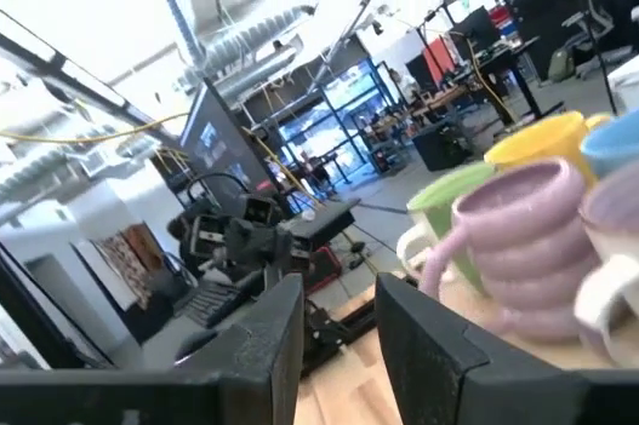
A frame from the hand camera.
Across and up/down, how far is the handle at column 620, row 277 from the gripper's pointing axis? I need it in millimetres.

135 millimetres to the right and 33 millimetres down

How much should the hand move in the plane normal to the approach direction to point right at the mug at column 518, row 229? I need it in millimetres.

129 millimetres to the right and 41 millimetres down

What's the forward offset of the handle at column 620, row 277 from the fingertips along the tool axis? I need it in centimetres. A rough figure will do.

about 6 centimetres

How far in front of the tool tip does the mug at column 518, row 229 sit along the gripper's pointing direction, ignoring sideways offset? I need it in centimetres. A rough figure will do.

about 14 centimetres

